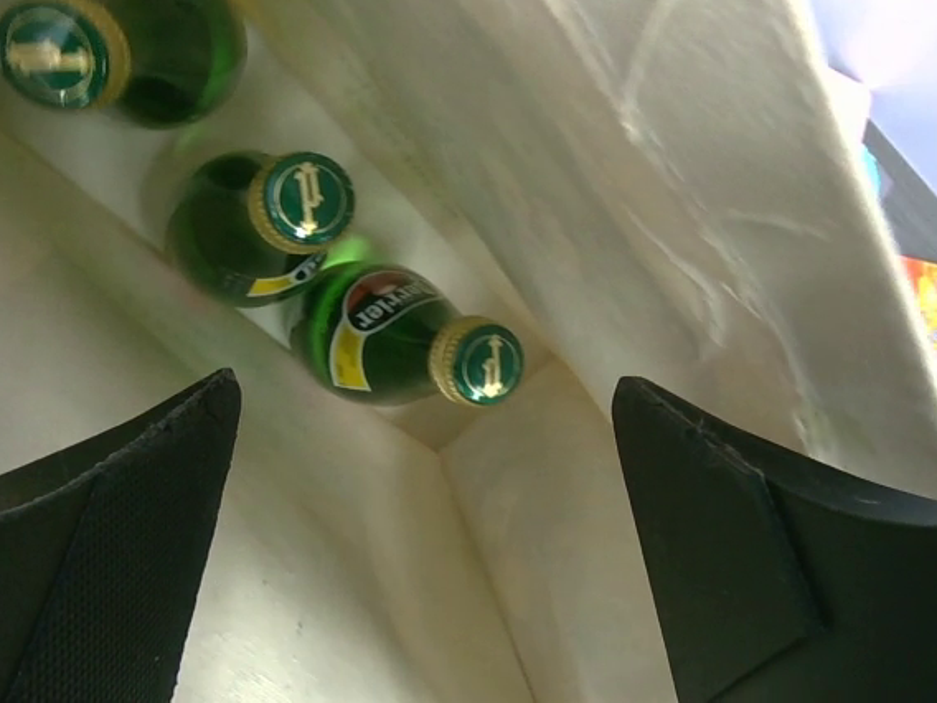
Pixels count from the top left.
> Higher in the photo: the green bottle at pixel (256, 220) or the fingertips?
The green bottle at pixel (256, 220).
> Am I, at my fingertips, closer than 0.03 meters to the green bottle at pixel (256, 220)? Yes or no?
No.
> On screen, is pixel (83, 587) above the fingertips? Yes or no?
No.
